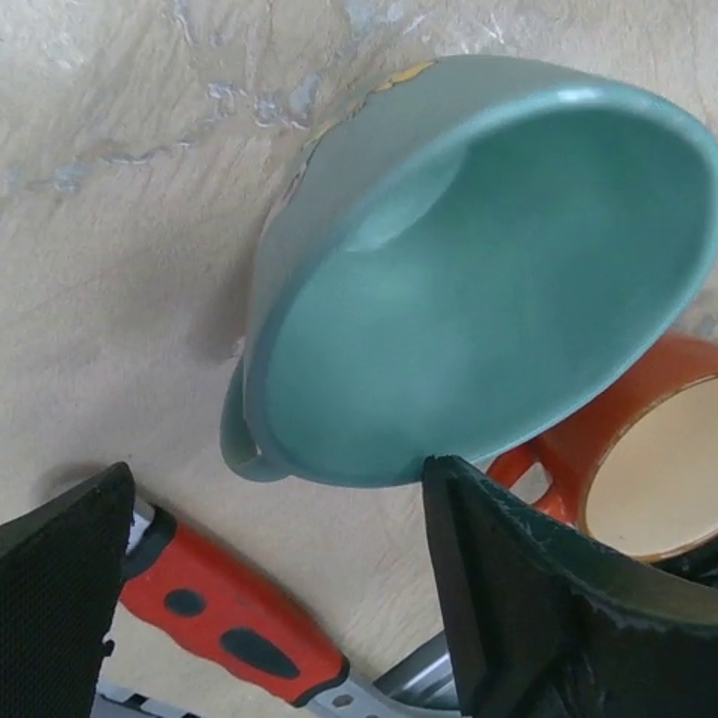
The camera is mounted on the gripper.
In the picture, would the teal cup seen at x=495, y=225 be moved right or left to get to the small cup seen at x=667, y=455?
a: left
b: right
b
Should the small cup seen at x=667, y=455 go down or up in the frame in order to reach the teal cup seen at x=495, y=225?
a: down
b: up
b
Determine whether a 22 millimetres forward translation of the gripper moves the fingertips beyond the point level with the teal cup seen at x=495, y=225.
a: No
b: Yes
a
